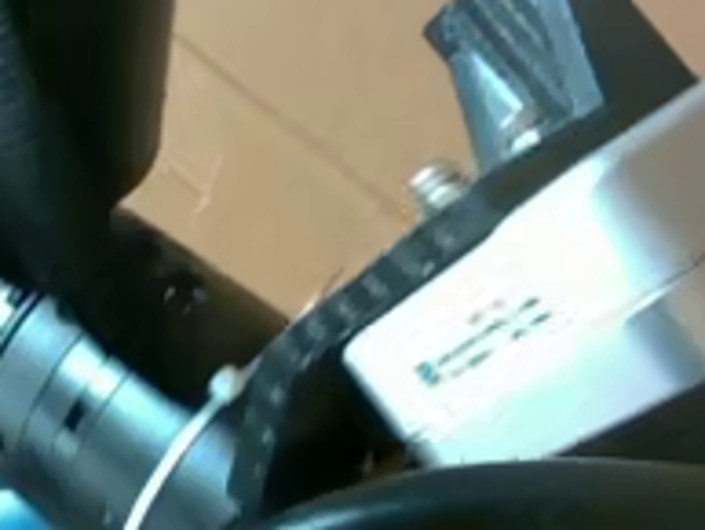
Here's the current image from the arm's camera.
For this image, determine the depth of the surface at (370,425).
approx. 18.1 centimeters
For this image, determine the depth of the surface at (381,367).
approx. 15.4 centimeters
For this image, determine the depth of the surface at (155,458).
approx. 19.0 centimeters
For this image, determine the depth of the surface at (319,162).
approx. 92.6 centimeters
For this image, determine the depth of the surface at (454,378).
approx. 14.8 centimeters
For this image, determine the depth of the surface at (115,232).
approx. 21.5 centimeters
